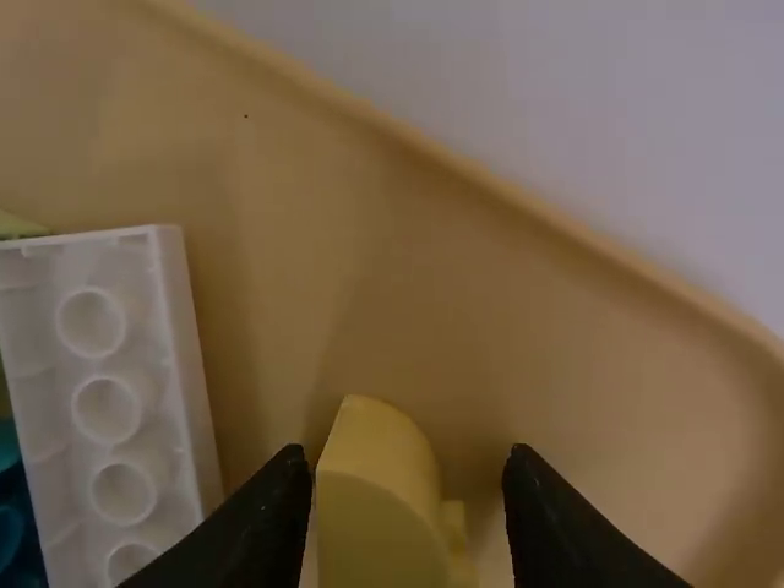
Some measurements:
Is the yellow block near x=382, y=490 on the right-hand or left-hand side of the white brick near x=184, y=368 in this picture?
right
To get the yellow block near x=382, y=490 to the white brick near x=184, y=368, which way does it have to go in the frame: down or up?
up
